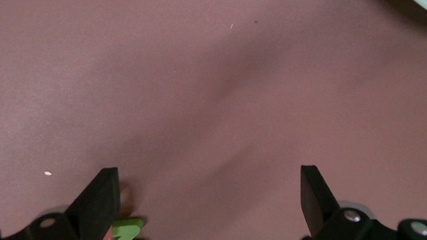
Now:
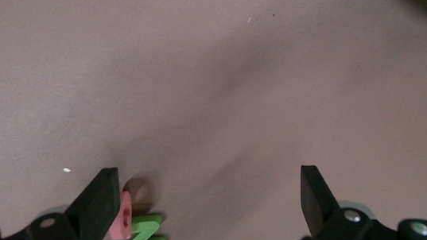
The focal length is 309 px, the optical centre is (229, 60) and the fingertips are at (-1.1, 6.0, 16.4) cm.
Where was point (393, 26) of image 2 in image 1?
[375, 34]
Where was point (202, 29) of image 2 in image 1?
[184, 34]
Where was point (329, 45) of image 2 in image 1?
[312, 52]
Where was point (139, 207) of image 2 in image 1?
[121, 210]
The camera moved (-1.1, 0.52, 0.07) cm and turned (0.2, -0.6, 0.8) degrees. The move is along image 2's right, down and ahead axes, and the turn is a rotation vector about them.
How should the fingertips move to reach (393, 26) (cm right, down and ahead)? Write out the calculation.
Match in image 1: (375, 34)
Lens distortion: small, but the point shifts too little to triangulate reliably
Estimated depth ≈ 23.0 cm
Right of the camera = (x - centre x) × depth / focal length = (393 - 229) × 23.0 / 309 = 12.2 cm
Down from the camera = (y - centre y) × depth / focal length = (26 - 60) × 23.0 / 309 = -2.5 cm
From the fingertips = (right, down, depth) - fingertips = (12.2, -2.5, 23.0) - (-1.1, 6.0, 16.4) = (13.3, -8.5, 6.6) cm
Between the fingers? no
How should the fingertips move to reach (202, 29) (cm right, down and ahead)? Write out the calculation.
Match in image 1: (184, 34)
Lens distortion: small
With the camera's turn undone = (184, 34) rotated by (-0.2, 0.6, -0.8) degrees = (187, 36)
Shift in x = 187 - 202 = -15 px
Pixels from centre = 187 - 229 = -42 px
Depth = (focal length × move right - pixels from centre × move ahead) / shift = (309 × (-1.1) - (-42) × 0.07) / (-15) = (-339.9 - (-2.94)) / (-15) = -336.96 / (-15) = 22.5 cm
Right of the camera = (x - centre x) × depth / focal length = (202 - 229) × 22.5 / 309 = -2.0 cm
Down from the camera = (y - centre y) × depth / focal length = (29 - 60) × 22.5 / 309 = -2.3 cm
From the fingertips = (right, down, depth) - fingertips = (-2.0, -2.3, 22.5) - (-1.1, 6.0, 16.4) = (-0.9, -8.3, 6.1) cm
Between the fingers? no
